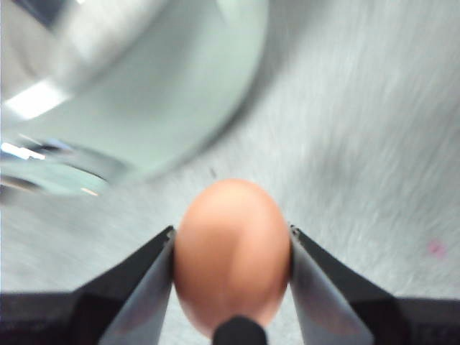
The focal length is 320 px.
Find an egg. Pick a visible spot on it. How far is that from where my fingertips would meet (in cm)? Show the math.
Where the fingertips would meet: at (235, 233), depth ≈ 13.4 cm
Egg: at (232, 244), depth ≈ 10.0 cm
Forward = object depth − fingertip depth = 10.0 − 13.4 = -3.4 cm
Right of the fingertips ≈ -0.1 cm
Down from the fingertips ≈ -0.3 cm
Total distance = √(forward² + right² + down²) = √((-3.4)² + (-0.1)² + (-0.3)²) = 3.4 cm
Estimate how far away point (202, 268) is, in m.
0.10
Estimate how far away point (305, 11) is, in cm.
25.2
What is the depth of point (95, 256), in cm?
25.4
